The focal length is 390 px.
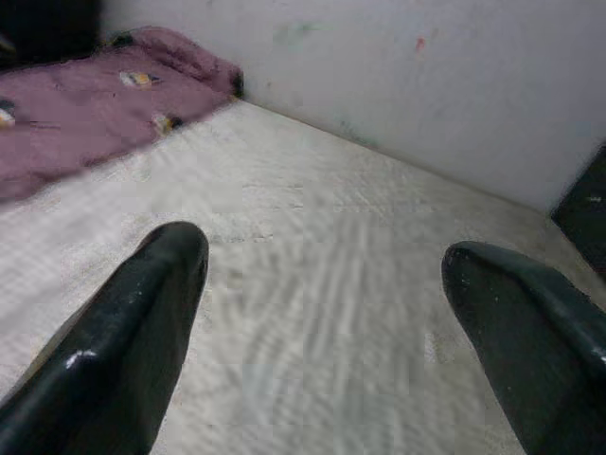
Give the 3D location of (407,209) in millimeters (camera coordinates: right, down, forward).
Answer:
(282, -48, 1074)

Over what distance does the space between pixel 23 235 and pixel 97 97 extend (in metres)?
0.559

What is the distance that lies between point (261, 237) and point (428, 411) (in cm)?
41.1

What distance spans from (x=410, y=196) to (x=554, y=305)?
1130 mm

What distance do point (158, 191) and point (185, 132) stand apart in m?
0.323

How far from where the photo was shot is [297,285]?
66.8cm

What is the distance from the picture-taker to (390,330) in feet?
2.131

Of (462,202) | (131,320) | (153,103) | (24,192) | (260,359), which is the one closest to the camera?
(131,320)

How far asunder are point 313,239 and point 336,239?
5.6 cm

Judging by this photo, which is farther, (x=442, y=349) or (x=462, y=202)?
(x=462, y=202)

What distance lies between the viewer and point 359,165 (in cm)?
124.4

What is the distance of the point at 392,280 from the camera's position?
2.528 feet

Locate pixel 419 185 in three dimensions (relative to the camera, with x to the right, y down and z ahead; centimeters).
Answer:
(37.3, -13.7, 126.9)

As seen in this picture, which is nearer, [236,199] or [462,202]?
[236,199]

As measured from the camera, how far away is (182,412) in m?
0.431

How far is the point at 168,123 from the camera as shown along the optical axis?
1005 mm

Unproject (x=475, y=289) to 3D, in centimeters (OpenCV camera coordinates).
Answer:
(3.9, 1.4, 8.9)

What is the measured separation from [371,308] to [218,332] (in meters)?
0.276

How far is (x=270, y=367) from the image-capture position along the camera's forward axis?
516 mm

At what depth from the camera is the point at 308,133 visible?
1340mm

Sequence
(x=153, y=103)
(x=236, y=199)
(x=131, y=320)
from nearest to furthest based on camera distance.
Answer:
(x=131, y=320) < (x=236, y=199) < (x=153, y=103)

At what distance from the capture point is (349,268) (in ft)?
2.485

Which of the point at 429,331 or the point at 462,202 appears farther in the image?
the point at 462,202
